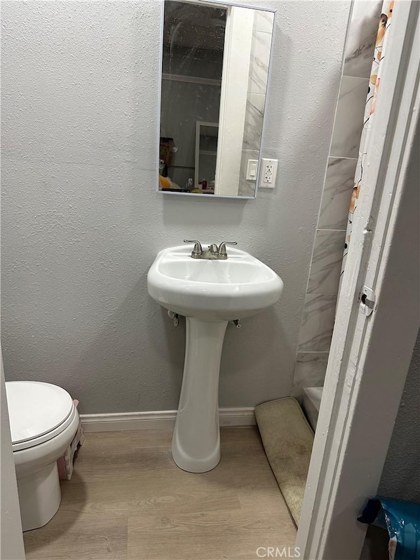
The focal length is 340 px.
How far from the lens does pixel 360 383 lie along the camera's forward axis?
58cm

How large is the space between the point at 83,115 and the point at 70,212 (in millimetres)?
356

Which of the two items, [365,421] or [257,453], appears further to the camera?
[257,453]

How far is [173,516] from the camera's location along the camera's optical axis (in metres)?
1.21

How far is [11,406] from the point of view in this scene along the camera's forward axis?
1123 millimetres

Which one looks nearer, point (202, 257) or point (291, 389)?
point (202, 257)

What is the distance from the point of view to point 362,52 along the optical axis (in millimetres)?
1314

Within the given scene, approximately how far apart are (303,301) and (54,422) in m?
1.11

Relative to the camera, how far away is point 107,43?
1.20 m

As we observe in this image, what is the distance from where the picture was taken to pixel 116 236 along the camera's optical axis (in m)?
1.38

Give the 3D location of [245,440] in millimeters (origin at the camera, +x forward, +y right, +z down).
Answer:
(1605, 168, 755)

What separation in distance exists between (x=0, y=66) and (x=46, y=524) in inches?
61.2

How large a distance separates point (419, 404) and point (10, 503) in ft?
2.54

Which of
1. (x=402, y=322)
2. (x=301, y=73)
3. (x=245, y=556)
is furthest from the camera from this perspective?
(x=301, y=73)

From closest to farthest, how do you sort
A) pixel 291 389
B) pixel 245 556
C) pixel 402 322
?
pixel 402 322, pixel 245 556, pixel 291 389

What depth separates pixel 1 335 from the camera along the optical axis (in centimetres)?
147

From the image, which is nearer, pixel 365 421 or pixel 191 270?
pixel 365 421

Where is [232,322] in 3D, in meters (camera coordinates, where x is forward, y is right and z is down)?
(1.53, 0.10, 0.19)

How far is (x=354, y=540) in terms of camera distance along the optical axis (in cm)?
67

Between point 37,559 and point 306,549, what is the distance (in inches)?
33.4

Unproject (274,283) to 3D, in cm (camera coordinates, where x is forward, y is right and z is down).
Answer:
(115, 22, 1)

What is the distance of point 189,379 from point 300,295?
633 millimetres

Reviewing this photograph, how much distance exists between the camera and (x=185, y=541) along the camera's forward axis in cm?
113
